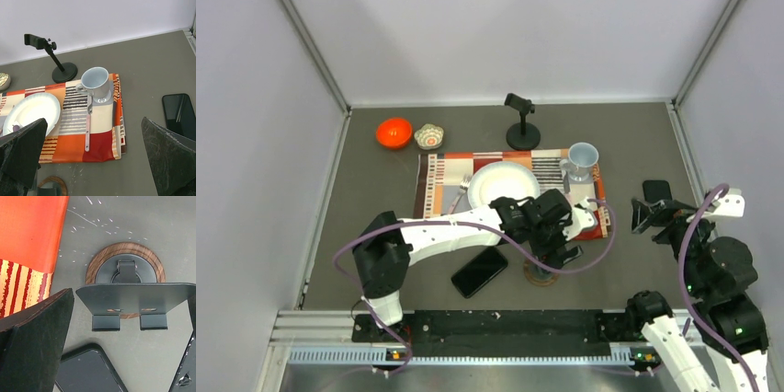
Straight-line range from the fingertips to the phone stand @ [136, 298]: 1.0 in.
